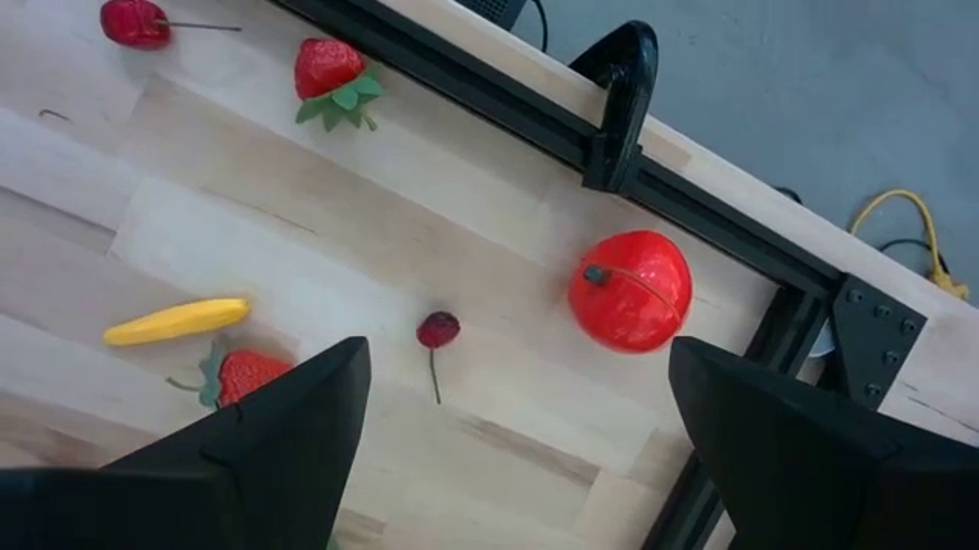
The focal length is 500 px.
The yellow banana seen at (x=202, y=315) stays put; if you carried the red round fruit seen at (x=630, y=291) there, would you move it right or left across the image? left
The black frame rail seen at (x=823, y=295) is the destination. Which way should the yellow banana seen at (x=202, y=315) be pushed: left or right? right
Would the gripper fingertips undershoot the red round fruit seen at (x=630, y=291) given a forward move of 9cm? Yes.
